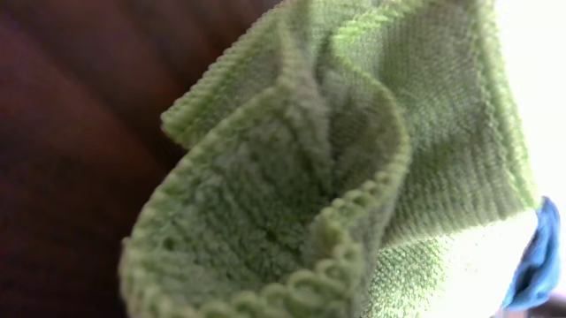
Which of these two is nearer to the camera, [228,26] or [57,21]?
[57,21]

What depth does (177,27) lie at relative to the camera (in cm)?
6.8

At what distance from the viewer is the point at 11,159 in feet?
0.159

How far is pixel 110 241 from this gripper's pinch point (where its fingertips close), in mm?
53

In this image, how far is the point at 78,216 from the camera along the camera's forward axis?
5.7 centimetres

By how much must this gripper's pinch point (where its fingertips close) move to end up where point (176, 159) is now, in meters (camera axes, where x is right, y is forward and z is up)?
(-0.026, -0.024, 0.034)

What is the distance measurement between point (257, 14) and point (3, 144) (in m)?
0.068

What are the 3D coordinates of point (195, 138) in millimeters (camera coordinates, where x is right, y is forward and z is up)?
(-22, 71, 5)

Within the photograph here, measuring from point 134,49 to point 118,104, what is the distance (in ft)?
0.041

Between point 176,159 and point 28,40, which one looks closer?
point 28,40

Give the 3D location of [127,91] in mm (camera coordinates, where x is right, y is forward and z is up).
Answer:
(-34, 61, 15)

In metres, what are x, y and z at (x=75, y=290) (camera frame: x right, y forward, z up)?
(-0.043, 0.058, -0.026)

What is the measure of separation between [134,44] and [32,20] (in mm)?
17

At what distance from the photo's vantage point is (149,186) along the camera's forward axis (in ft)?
0.219

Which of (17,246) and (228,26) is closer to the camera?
(17,246)

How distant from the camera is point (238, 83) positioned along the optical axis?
0.072 meters

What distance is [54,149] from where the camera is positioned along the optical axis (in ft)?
0.173

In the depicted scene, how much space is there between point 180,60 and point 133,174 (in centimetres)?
2.9

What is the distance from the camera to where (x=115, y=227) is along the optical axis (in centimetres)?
6.2

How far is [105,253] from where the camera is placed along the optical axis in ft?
0.200

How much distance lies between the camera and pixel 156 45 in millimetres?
64
